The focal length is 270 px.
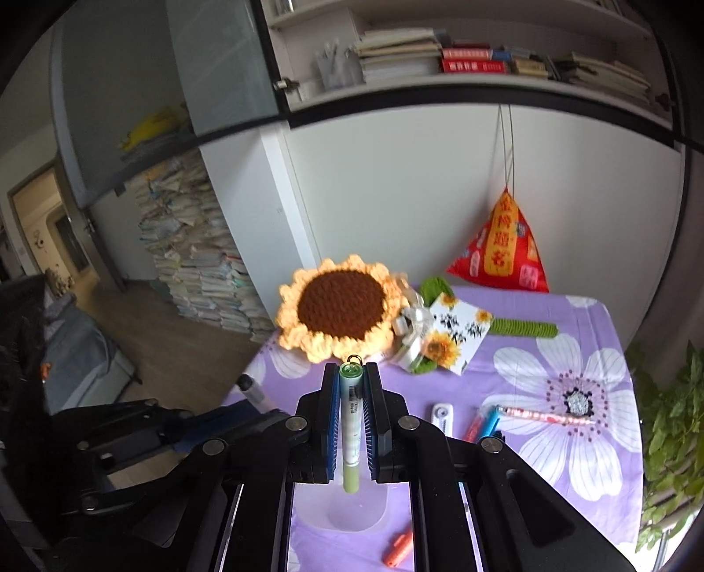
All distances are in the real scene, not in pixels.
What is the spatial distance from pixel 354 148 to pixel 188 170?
0.643m

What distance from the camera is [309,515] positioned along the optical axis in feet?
0.713

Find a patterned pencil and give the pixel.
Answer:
[546, 416]

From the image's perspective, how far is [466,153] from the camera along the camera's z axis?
0.467m

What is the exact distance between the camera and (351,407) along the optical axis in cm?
11.8

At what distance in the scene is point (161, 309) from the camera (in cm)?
170.6

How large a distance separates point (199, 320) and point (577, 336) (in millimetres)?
1709

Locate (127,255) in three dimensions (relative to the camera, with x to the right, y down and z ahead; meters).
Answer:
(-2.340, -0.471, 2.118)

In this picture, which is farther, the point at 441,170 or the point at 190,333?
the point at 190,333

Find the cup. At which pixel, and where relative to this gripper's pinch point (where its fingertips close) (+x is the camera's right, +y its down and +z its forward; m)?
(352, 511), offset (0.002, 0.177, 0.086)

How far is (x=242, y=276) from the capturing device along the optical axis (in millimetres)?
1032

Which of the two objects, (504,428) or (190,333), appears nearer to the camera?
(504,428)

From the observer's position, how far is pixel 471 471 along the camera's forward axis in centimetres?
6.3

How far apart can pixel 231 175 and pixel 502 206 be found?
659 millimetres

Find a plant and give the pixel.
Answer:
(673, 440)

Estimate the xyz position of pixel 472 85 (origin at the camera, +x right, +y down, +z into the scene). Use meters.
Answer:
(0.248, -0.434, 0.377)

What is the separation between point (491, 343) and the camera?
344mm

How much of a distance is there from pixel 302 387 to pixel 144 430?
0.909ft

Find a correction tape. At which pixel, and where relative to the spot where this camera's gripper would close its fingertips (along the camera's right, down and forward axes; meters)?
(442, 418), offset (0.101, 0.093, 0.136)

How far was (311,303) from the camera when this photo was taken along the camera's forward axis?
1.282ft

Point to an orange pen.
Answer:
(398, 548)

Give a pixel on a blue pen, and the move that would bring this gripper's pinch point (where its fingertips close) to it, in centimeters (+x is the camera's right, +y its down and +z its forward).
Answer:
[489,427], offset (15.3, 10.4, 11.9)

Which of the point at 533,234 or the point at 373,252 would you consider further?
the point at 373,252
